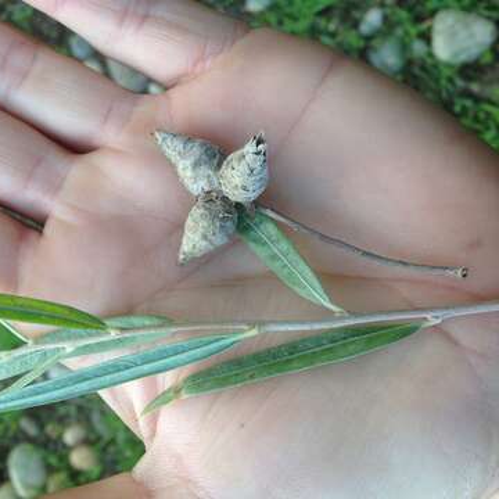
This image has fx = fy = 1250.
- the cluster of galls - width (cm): 2.4
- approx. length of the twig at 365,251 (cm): 4.9
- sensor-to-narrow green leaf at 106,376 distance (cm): 26.5
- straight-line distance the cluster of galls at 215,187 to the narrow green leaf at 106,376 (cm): 5.0
